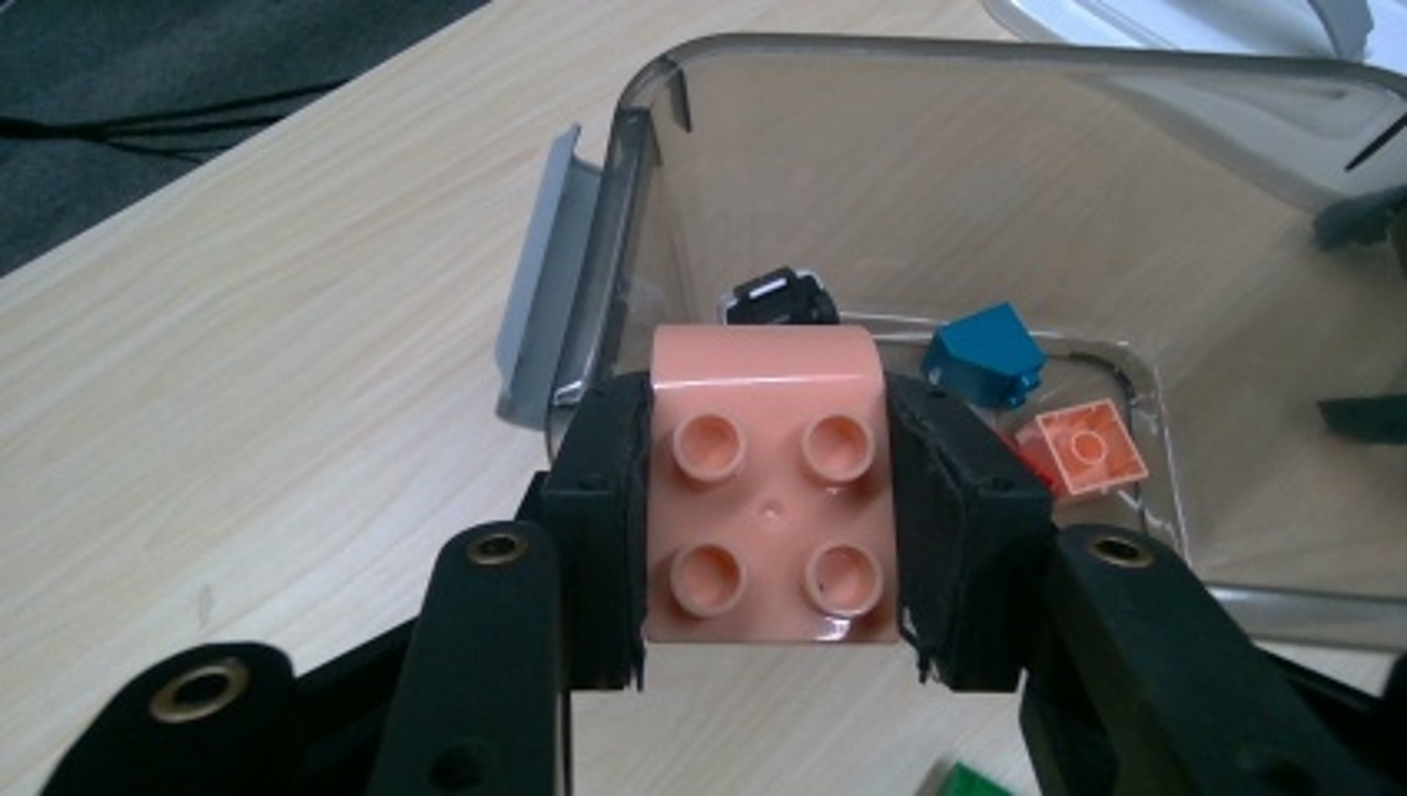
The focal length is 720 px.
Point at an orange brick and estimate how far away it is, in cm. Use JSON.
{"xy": [1090, 449], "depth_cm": 26.6}
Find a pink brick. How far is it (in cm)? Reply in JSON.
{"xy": [764, 499], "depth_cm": 10.5}
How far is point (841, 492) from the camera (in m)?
0.105
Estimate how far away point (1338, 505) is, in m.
0.278
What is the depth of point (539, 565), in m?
0.070
